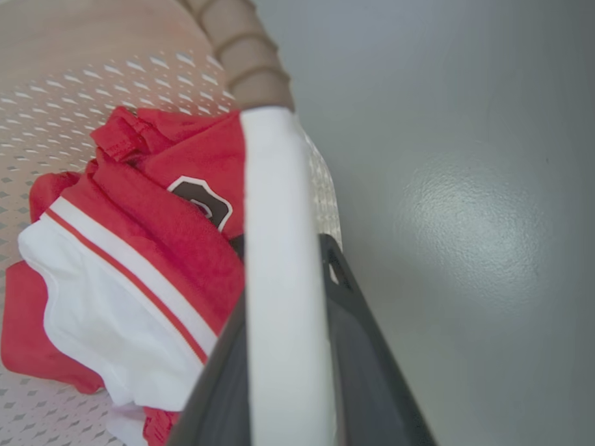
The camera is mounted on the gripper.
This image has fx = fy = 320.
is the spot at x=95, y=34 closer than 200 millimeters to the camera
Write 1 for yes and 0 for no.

1

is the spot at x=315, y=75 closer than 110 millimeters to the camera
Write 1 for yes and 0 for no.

0

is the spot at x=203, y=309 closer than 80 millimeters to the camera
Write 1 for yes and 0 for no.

0

